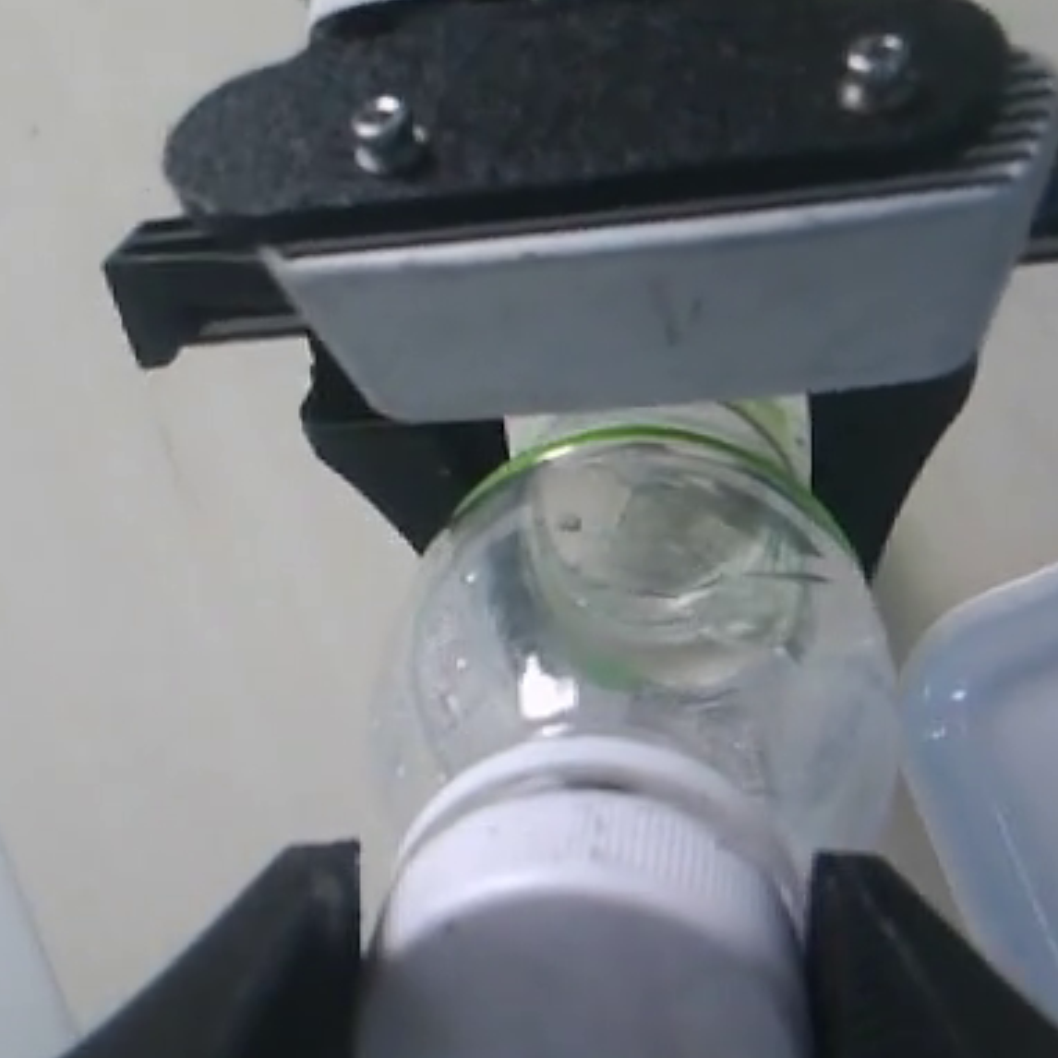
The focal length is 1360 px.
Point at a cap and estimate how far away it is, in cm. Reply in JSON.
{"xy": [547, 967], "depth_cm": 9.4}
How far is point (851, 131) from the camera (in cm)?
12.4
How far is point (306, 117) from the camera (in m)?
0.137
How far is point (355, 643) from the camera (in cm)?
40.4
